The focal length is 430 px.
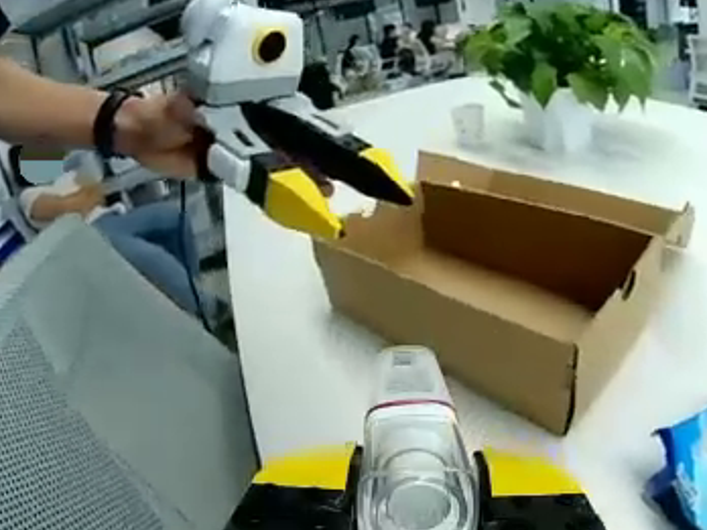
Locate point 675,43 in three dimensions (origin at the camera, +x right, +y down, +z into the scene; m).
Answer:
(3.640, -2.578, 3.427)

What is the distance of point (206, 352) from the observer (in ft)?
1.326

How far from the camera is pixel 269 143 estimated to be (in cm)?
30.1

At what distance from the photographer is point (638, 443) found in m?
0.229

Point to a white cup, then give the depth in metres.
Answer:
[468, 120], 0.840 metres

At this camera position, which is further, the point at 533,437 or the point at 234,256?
the point at 234,256

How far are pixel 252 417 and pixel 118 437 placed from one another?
14.3 cm

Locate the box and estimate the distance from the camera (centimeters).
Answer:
(506, 265), 43.9 centimeters

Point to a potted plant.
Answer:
[569,51]

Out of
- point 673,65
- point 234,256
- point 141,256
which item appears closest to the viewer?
point 234,256

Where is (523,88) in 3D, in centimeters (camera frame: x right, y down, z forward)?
(29.7, -31.8, 67.8)

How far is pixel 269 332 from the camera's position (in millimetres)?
468

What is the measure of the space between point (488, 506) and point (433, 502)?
0.014 m

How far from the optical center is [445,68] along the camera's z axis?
5.554 m

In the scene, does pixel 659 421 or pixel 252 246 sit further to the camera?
pixel 252 246

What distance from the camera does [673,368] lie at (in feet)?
0.880

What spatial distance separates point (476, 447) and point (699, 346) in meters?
0.216

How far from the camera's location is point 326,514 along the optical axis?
7.3 cm

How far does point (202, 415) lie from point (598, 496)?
30.4cm

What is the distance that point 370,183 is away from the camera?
10.95 inches

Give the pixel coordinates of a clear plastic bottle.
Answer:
(415, 455)
